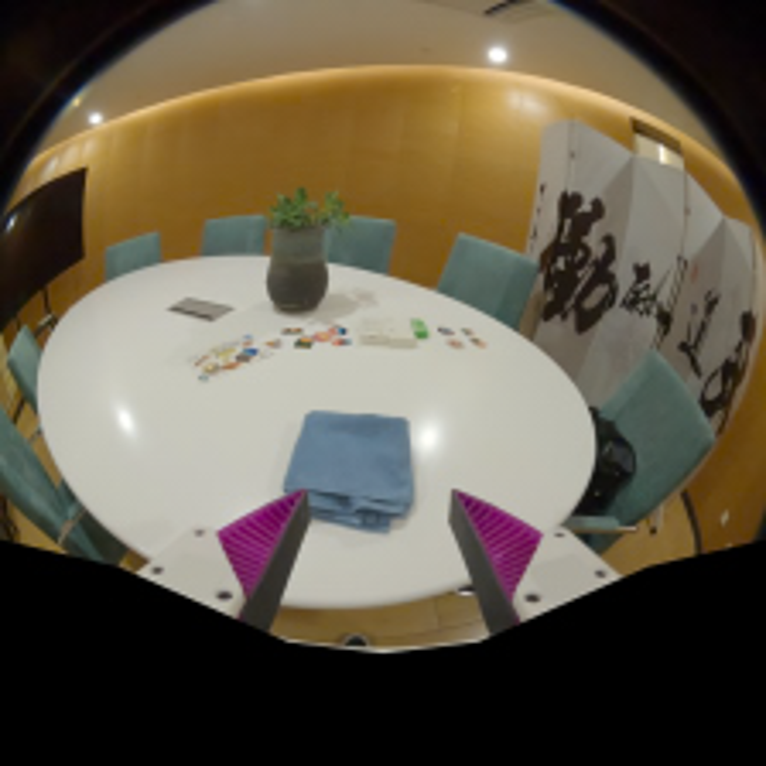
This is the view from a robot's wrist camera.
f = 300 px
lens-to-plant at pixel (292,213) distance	705 mm
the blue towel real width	188 mm
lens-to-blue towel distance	431 mm
